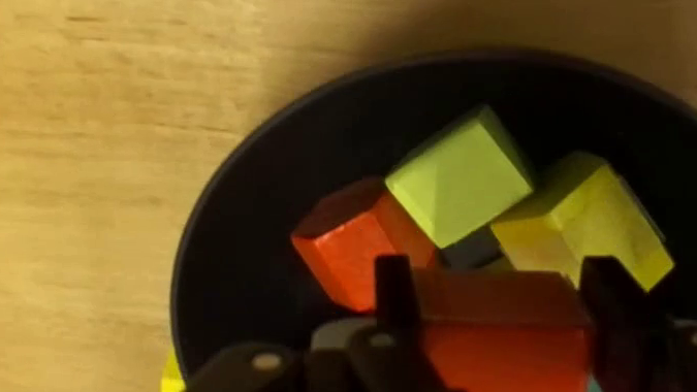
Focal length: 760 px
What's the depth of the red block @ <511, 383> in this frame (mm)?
151 millimetres

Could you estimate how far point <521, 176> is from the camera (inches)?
8 inches

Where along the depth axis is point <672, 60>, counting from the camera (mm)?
226 millimetres

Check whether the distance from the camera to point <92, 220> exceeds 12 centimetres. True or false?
true

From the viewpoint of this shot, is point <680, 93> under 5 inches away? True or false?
false

